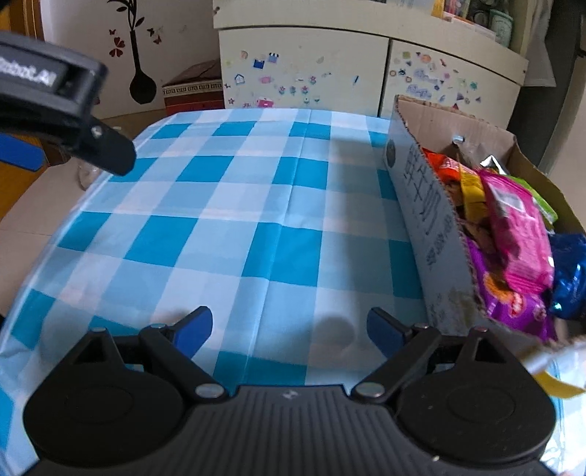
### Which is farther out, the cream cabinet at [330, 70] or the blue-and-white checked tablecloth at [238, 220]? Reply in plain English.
Farther: the cream cabinet

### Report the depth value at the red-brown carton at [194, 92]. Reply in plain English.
The red-brown carton at [194, 92] sits about 54.7 cm away.

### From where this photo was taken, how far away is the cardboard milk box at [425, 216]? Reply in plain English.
17.7 cm, roughly.

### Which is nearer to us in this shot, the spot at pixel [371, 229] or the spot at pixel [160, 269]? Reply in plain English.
The spot at pixel [160, 269] is closest.

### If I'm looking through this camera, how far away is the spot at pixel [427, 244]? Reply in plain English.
Close to 17.2 cm.

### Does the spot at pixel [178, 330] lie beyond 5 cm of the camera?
yes

